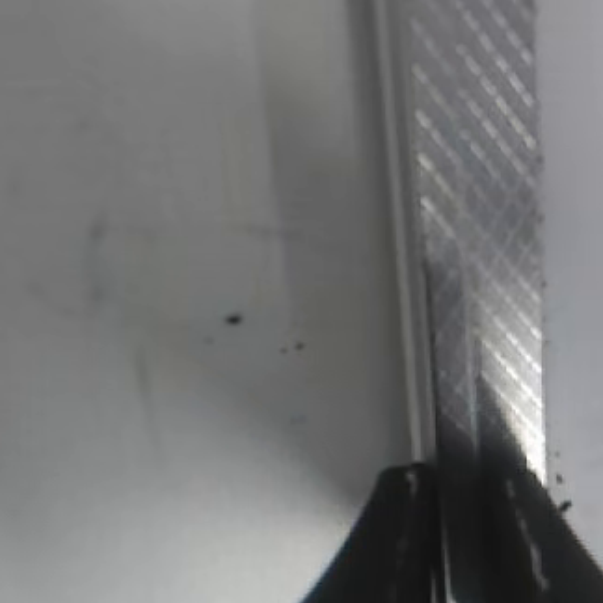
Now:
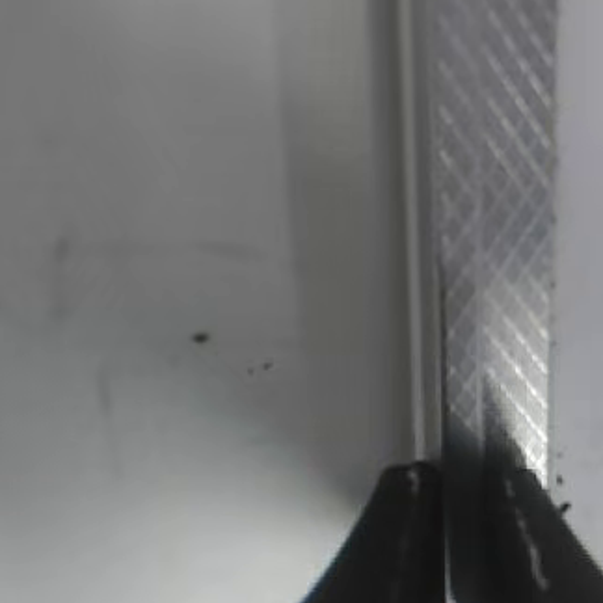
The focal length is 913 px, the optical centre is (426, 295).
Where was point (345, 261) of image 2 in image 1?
[339, 254]
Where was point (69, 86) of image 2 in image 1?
[60, 96]
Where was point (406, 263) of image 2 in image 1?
[399, 253]
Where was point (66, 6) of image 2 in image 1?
[52, 19]
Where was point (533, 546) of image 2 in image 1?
on the gripper
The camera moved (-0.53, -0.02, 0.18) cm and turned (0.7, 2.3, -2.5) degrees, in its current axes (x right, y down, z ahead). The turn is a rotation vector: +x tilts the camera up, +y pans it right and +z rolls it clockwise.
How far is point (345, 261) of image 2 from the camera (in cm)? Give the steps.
Same point in image 1: (339, 254)
Lens distortion: small
Without the rotation = (339, 254) rotated by (-0.7, -2.3, 2.5) degrees = (304, 260)
Disparity in x = 304 - 345 = -41 px
Pixels from centre = 304 - 426 = -122 px
Depth = (focal length * move right - pixels from centre * move ahead) / disparity = (913 * (-0.53) - (-122) * 0.18) / (-41) = (-483.89 - (-21.96)) / (-41) = -461.93 / (-41) = 11.3 cm
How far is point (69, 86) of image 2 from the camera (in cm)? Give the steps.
Same point in image 1: (60, 96)
Lens distortion: small
Without the rotation = (60, 96) rotated by (-0.7, -2.3, 2.5) degrees = (27, 88)
Disparity in x = 27 - 69 = -42 px
Pixels from centre = 27 - 426 = -399 px
Depth = (focal length * move right - pixels from centre * move ahead) / disparity = (913 * (-0.53) - (-399) * 0.18) / (-42) = (-483.89 - (-71.82)) / (-42) = -412.07 / (-42) = 9.8 cm
